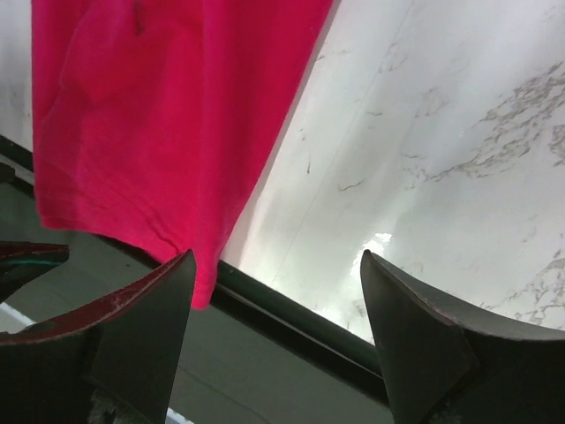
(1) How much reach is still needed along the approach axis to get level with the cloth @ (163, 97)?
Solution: 8.0 centimetres.
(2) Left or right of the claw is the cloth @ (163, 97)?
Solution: Left.
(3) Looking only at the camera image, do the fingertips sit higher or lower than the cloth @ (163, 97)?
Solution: Lower.
